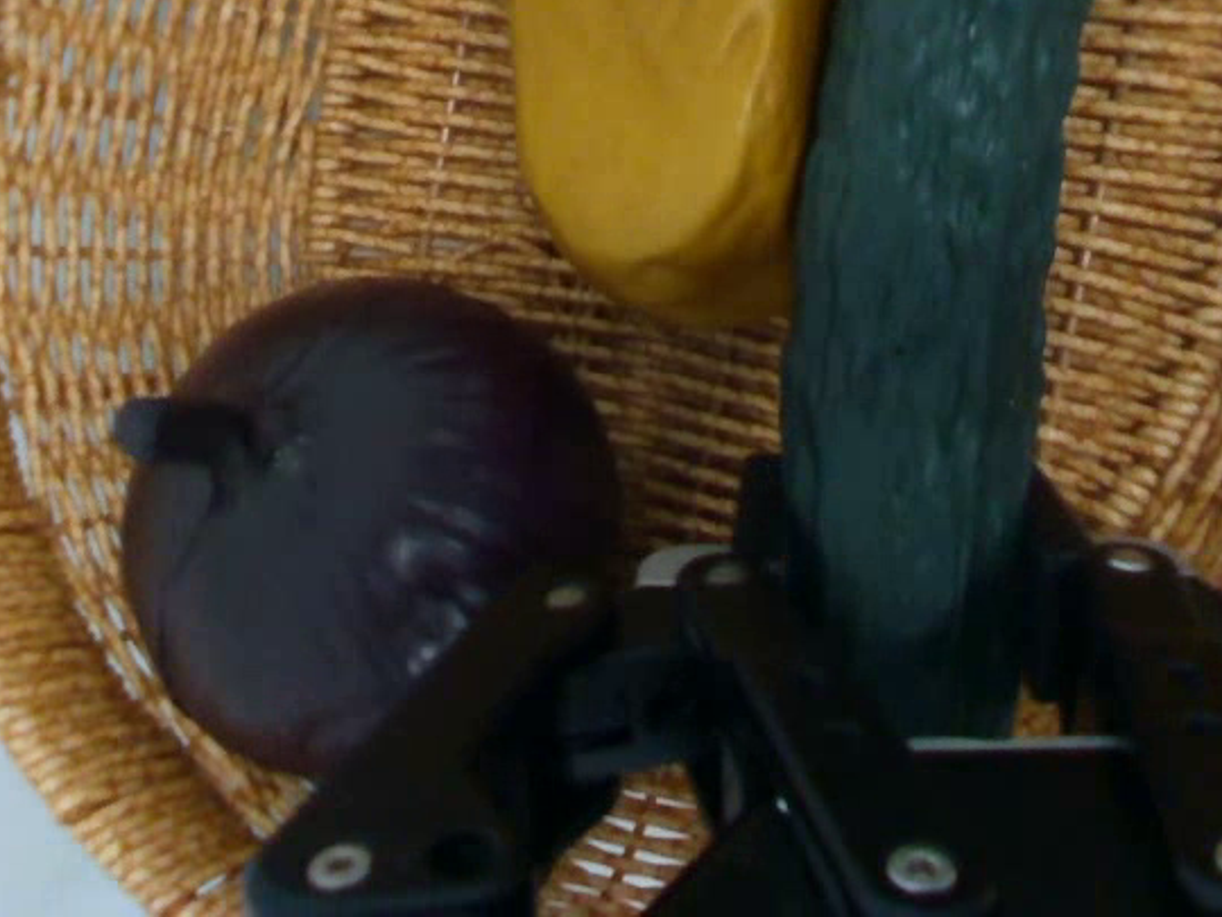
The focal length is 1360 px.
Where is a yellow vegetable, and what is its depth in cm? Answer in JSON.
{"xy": [664, 55], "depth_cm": 19.9}
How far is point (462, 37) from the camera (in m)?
0.26
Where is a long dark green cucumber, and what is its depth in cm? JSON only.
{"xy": [933, 213], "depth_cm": 15.6}
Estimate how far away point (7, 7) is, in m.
0.24
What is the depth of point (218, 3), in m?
0.26
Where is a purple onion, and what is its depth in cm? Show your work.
Location: (356, 510)
Edge pixels: (150, 647), (542, 340)
Apparent span = √((542 - 150)² + (647 - 340)²) = 498 px
Real span ≈ 7.6 cm
Distance = focal length · real span / apparent span = 1360 · 7.6 / 498 = 20.8 cm
